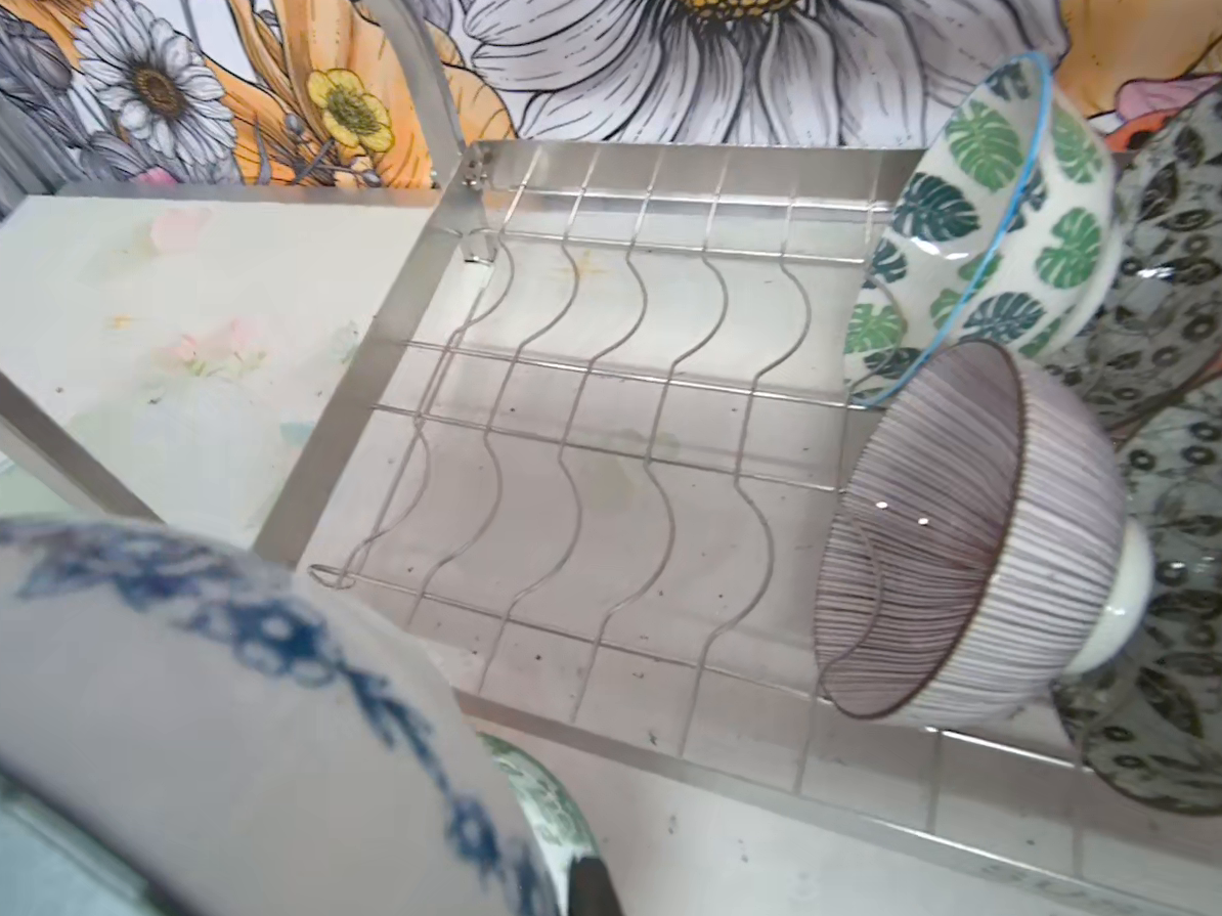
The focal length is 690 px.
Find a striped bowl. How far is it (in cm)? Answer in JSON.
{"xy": [950, 543], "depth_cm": 24.3}
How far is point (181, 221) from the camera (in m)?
0.540
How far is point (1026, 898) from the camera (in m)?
0.229
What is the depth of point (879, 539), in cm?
25.9
